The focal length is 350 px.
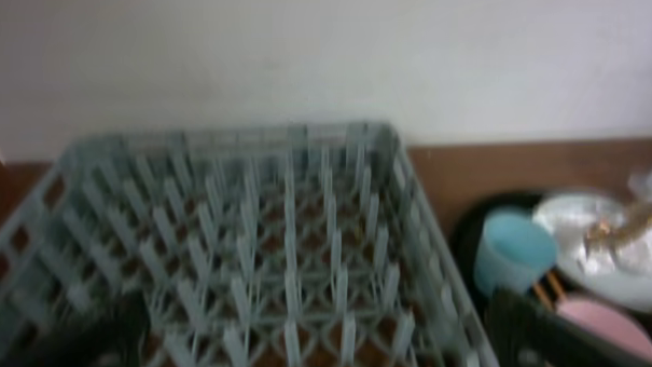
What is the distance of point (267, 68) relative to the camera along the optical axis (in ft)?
1.828

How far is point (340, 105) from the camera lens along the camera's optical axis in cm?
60.9

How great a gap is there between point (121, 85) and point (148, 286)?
0.337 m

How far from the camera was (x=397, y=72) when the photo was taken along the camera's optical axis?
0.577 m

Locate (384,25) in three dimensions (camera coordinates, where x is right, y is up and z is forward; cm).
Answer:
(8.7, 23.8, 52.5)

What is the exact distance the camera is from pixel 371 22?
20.53 inches

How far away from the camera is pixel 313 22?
51.6 centimetres

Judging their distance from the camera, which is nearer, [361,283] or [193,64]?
[361,283]

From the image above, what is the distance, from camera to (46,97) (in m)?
0.565

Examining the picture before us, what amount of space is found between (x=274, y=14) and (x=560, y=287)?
0.531 meters

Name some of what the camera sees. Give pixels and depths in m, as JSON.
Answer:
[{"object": "rack", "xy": [254, 234], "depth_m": 0.483}, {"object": "blue cup", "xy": [513, 250], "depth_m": 0.429}]

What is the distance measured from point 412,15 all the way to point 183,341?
52.6cm

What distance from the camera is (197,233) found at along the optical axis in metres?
0.485

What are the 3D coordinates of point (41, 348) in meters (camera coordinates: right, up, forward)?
(-0.052, -0.030, 0.062)

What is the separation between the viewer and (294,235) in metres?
0.471

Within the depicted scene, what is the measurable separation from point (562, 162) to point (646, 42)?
8.70 inches

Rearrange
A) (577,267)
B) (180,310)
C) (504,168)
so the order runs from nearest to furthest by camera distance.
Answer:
1. (180,310)
2. (577,267)
3. (504,168)

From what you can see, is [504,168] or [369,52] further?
[504,168]
